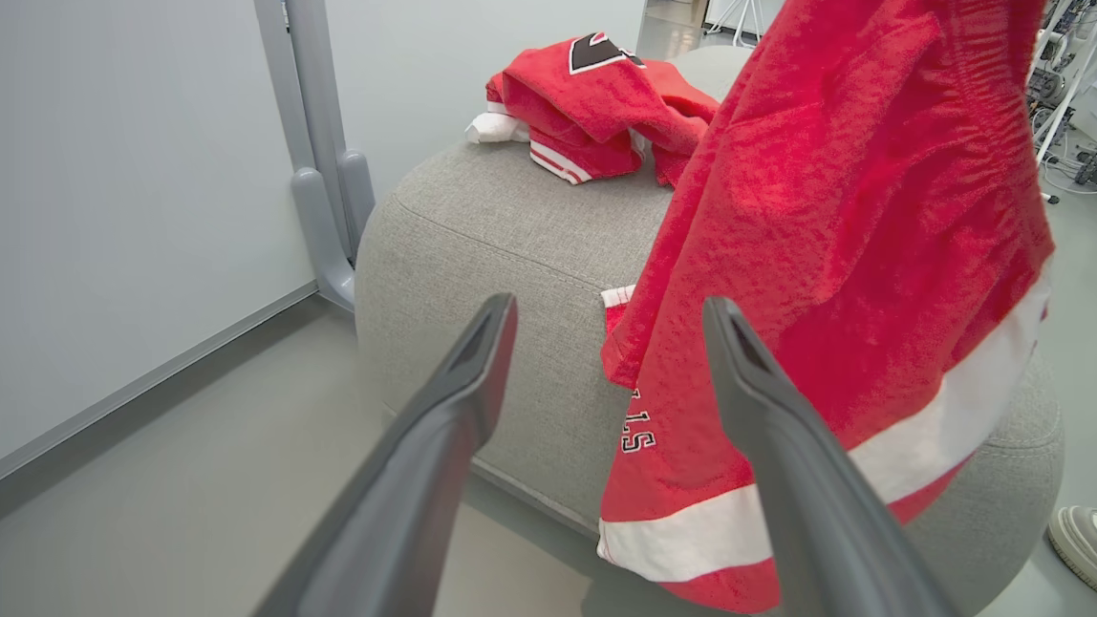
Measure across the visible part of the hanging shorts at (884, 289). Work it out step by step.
Actual span ≈ 16.1 cm
Endpoints: (683, 173), (1021, 369)
Span in the image = √((1021 − 683)² + (369 − 173)²) = 391 px
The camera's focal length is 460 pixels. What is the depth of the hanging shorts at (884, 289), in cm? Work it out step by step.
Distance from the camera = focal length × actual span ÷ span in the image = 460 × 16.1 ÷ 391 = 18.9 cm
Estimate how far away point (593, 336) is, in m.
0.328
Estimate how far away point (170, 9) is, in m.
0.406
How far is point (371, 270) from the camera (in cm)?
40.5
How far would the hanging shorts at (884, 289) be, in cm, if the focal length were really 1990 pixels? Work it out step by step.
Distance from the camera = focal length × actual span ÷ span in the image = 1990 × 16.1 ÷ 391 = 81.9 cm
